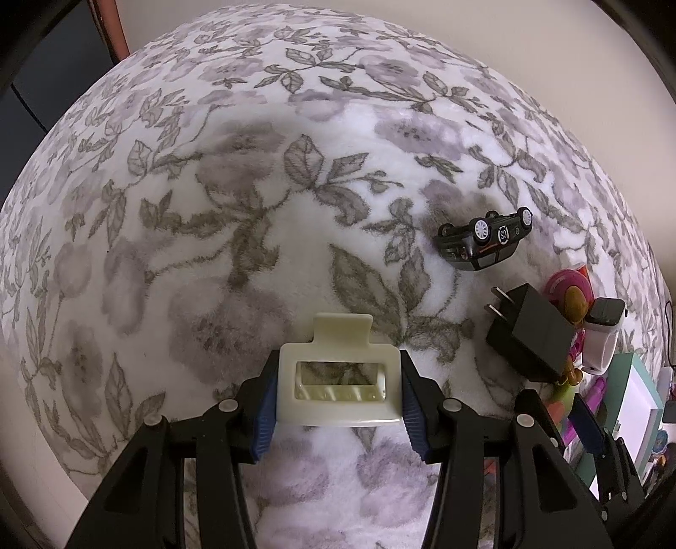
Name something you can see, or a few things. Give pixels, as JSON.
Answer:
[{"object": "cream hair clip", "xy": [338, 380]}]

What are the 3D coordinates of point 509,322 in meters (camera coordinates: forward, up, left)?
(0.119, -0.018, -0.094)

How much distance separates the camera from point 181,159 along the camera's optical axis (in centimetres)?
14.7

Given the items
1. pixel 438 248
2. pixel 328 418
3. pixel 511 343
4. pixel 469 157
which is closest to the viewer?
pixel 328 418

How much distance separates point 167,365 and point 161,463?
0.273 ft

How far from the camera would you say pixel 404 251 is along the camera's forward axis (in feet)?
0.468

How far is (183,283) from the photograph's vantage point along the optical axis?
128mm

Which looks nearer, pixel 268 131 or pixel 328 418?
pixel 328 418

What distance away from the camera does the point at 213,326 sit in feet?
0.408

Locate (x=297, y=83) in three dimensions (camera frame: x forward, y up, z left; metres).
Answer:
(0.174, 0.182, 0.035)

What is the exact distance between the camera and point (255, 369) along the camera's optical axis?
0.399ft

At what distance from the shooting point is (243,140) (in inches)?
6.00

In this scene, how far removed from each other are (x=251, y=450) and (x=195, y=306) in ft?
0.295

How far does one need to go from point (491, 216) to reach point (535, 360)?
0.098m

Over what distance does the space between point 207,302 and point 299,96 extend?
0.579 ft

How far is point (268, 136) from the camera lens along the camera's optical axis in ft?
0.505

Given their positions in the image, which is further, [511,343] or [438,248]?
[438,248]

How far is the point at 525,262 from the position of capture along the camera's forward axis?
5.89 inches
